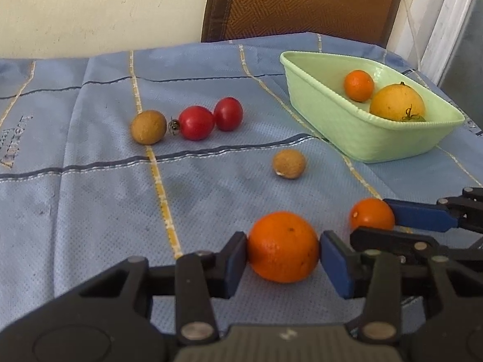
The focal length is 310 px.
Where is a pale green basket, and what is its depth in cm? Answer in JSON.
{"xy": [368, 138], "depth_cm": 24.8}
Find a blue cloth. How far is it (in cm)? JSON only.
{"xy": [63, 201], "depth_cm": 16.1}
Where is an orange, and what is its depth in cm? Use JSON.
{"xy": [283, 245], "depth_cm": 13.9}
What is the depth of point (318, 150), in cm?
27.0
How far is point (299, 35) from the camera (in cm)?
48.4
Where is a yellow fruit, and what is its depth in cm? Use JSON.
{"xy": [396, 102], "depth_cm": 29.5}
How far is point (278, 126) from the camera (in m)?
0.285
